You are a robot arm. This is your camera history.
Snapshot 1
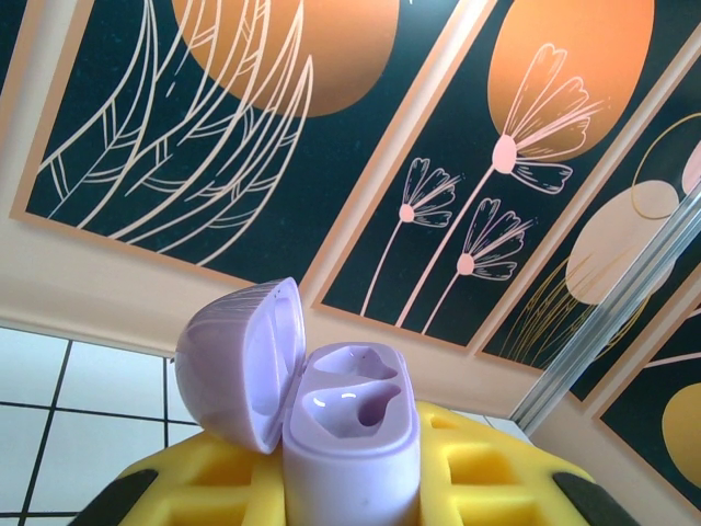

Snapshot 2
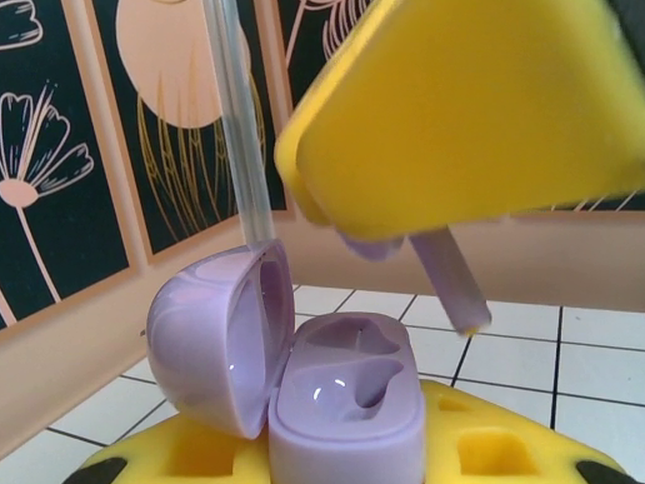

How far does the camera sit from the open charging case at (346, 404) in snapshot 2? It's roughly 6.8 cm from the lens.
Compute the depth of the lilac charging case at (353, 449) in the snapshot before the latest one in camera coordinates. I'd estimate 5.8 cm.
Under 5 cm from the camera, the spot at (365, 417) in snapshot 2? no
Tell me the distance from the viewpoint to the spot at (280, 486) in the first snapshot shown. It's about 6.1 cm away.
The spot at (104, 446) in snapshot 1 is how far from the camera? It's 38.1 cm away.
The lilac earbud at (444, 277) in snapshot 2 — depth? Close to 7.4 cm.
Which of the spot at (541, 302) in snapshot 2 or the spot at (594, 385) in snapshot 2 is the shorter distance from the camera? The spot at (594, 385) in snapshot 2 is nearer.
